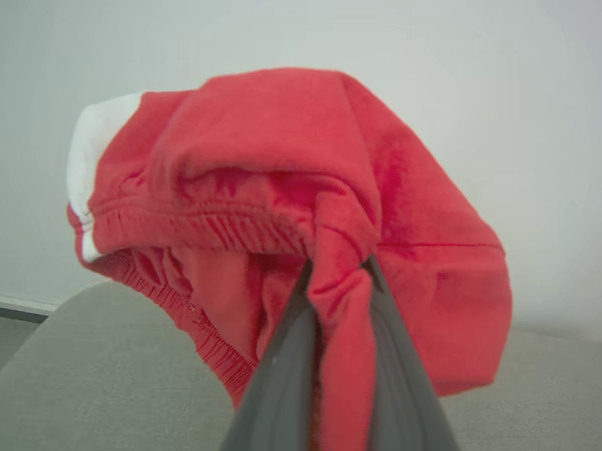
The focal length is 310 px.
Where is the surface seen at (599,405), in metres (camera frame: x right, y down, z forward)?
(0.436, 0.265, 0.367)

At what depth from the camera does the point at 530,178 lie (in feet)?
1.518

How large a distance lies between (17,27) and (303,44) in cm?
38.0

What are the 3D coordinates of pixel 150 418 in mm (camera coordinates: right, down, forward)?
(-151, 194, 304)

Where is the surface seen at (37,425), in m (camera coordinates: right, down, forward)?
(-0.253, 0.192, 0.293)

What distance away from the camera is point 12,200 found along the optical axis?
51.6 cm

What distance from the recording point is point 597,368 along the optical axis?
43.3cm

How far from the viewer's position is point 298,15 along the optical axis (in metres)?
0.389

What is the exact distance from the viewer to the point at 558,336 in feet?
2.129

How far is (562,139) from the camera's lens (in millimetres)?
430

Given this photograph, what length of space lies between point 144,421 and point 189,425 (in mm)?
43

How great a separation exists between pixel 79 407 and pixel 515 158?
0.652m

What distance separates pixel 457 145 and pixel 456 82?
0.288 feet

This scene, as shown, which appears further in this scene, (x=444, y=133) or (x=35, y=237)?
(x=35, y=237)

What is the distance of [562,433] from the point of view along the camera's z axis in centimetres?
32.5

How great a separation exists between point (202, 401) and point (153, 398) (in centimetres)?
5.0

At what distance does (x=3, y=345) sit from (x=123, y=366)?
50.0 centimetres

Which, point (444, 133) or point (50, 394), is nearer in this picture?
point (50, 394)

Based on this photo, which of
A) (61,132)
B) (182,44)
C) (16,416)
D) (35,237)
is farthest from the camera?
(35,237)

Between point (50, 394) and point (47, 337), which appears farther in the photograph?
point (47, 337)

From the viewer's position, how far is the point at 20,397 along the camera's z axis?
0.316 metres

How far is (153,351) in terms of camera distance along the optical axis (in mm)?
376

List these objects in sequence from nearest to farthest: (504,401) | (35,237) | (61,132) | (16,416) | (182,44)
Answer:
1. (16,416)
2. (504,401)
3. (182,44)
4. (61,132)
5. (35,237)
